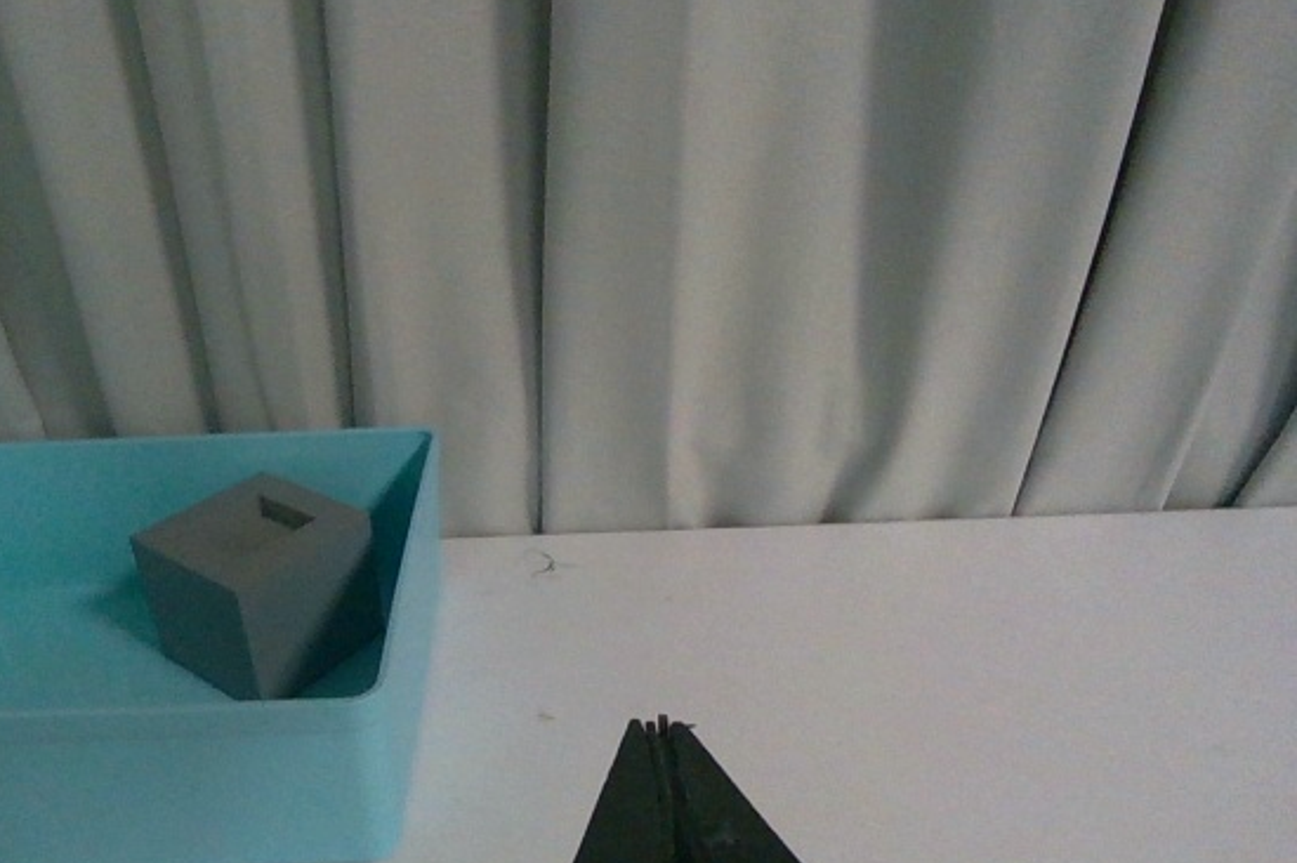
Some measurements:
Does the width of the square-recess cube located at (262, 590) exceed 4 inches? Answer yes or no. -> Yes
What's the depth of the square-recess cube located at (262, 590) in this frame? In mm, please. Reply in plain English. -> In camera coordinates, the square-recess cube located at (262, 590) has a depth of 455 millimetres.
